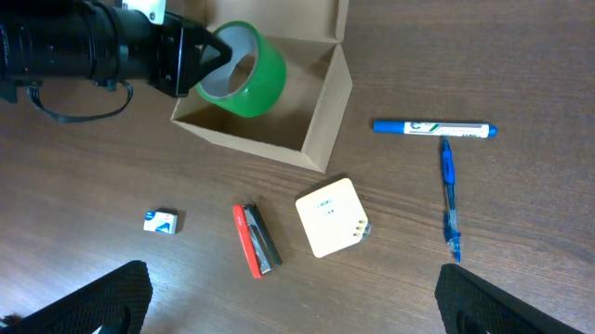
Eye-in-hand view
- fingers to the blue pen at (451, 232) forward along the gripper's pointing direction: 20.9 cm
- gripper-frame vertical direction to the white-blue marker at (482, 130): down
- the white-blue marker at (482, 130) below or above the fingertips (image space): above
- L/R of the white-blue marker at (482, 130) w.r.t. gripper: right
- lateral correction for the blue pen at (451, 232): right
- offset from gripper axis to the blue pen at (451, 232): right by 17.7 cm and down by 13.9 cm
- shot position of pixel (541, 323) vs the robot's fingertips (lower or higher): lower
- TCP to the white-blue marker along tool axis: 26.4 cm
